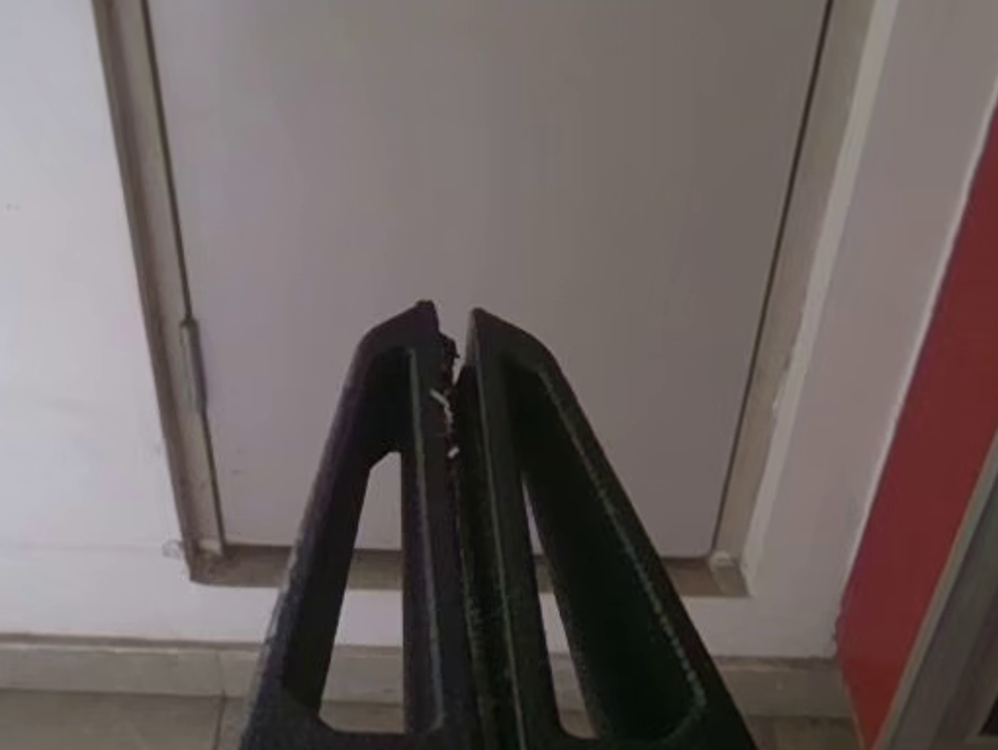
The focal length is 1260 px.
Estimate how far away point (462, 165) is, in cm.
102.8
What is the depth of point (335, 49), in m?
0.974
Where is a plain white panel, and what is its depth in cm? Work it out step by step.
Location: (492, 81)
Endpoints: (165, 122), (803, 122)
Apparent size = 803 - 165 = 638 px
Physical size: about 50.5 cm
Depth = focal length * physical size / apparent size = 1260 * 50.5 / 638 = 99.7 cm
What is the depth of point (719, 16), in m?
0.935
